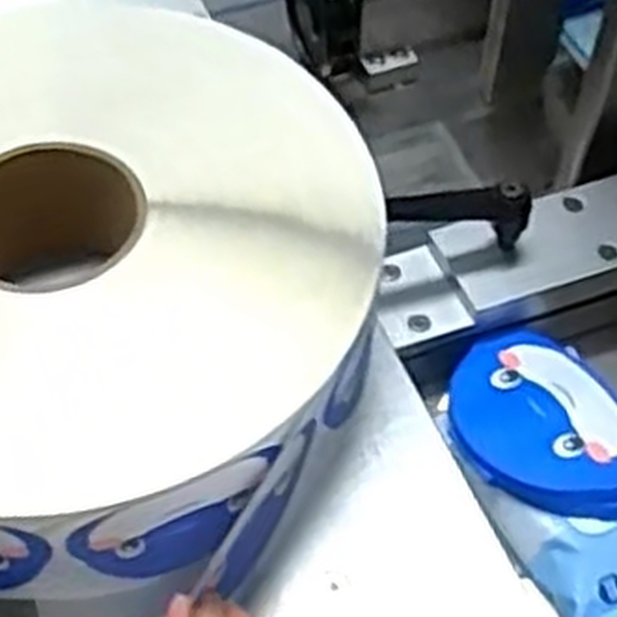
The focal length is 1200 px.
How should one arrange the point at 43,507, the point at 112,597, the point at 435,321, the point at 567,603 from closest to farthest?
the point at 43,507
the point at 112,597
the point at 567,603
the point at 435,321

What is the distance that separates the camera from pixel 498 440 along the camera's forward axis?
0.52m

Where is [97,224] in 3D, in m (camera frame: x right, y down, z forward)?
(-0.086, -0.034, 0.481)

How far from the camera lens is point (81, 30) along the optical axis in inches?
21.39

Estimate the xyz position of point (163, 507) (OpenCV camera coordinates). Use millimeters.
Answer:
(-52, 71, 422)

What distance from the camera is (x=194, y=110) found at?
0.51 m

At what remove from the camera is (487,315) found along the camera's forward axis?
55.6cm

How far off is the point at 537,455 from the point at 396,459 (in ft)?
0.20

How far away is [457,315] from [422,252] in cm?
4.1

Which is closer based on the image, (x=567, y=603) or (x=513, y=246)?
(x=567, y=603)

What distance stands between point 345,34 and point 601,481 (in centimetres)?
28.1

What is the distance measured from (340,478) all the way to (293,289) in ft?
0.29

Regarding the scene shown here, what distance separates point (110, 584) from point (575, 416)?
21.4 cm

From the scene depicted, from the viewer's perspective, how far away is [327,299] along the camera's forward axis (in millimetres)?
456

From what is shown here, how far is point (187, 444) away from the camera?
0.42m

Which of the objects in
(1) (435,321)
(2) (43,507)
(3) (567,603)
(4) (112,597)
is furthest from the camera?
(1) (435,321)

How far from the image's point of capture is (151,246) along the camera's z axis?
0.47m

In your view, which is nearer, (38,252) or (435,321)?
(38,252)

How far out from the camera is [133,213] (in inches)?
19.08

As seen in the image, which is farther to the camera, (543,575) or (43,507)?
(543,575)

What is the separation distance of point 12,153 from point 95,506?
174mm

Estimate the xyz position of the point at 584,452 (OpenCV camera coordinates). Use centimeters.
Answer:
(11.6, 6.1, 51.8)

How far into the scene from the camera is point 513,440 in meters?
0.52
